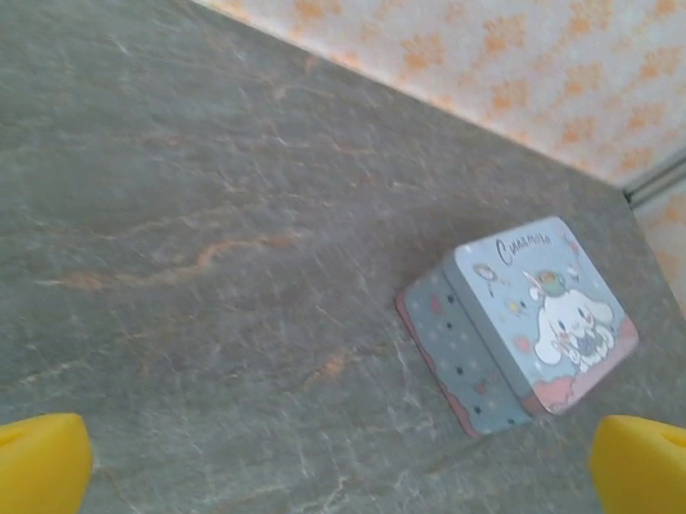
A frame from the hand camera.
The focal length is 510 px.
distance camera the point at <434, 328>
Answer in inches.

About 14.9 in from the camera.

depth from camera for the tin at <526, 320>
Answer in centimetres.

The tin at <526, 320> sits about 35.8 cm away.

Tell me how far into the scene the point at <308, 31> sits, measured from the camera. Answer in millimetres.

Somewhere near 539 mm.

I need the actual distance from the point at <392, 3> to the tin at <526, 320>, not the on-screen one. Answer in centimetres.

Roughly 36.3 cm.

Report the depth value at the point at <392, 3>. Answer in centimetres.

The point at <392, 3> sits about 52.8 cm away.

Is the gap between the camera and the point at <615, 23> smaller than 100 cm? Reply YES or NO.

YES

